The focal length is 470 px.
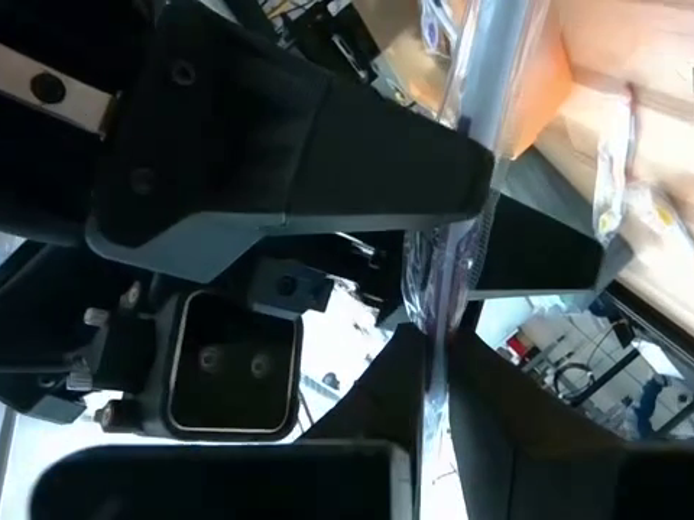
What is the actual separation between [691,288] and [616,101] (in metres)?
0.210

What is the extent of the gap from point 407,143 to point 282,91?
0.028 m

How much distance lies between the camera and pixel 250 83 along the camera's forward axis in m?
0.098

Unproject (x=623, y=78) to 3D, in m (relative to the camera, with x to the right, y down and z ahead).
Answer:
(0.175, -0.115, 0.280)

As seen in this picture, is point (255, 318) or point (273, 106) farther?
point (255, 318)

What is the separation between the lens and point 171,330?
0.471 ft

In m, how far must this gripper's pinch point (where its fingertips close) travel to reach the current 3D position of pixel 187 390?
0.079

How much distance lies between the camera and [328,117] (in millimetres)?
86

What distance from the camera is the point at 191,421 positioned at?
143 millimetres

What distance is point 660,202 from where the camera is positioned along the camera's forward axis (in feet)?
1.106

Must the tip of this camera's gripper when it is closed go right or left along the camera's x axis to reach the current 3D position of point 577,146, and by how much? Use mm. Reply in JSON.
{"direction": "right", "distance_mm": 184}

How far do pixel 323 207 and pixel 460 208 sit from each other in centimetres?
2.4

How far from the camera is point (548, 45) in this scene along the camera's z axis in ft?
1.008

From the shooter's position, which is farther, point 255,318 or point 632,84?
point 632,84

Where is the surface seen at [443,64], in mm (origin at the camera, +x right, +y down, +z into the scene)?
(92, -187, 439)

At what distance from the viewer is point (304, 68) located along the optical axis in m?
0.091

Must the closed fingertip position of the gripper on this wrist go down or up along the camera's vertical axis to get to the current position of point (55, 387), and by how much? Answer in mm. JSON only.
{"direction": "down", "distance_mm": 28}

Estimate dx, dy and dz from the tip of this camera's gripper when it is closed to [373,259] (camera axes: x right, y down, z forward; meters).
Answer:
(-0.011, -0.020, 0.056)

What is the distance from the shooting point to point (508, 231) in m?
0.130

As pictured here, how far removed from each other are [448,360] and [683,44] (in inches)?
9.43

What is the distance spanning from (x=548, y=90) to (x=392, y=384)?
32.6 centimetres

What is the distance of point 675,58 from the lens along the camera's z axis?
23.4 cm

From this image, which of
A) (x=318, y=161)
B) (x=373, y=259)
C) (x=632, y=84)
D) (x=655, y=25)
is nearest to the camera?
(x=318, y=161)

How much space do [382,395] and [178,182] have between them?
0.202 ft

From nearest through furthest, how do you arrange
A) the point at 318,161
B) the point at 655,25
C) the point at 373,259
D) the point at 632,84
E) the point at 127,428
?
1. the point at 318,161
2. the point at 127,428
3. the point at 373,259
4. the point at 655,25
5. the point at 632,84

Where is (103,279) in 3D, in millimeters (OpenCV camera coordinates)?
(-91, 7, 184)

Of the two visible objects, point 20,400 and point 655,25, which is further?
point 655,25
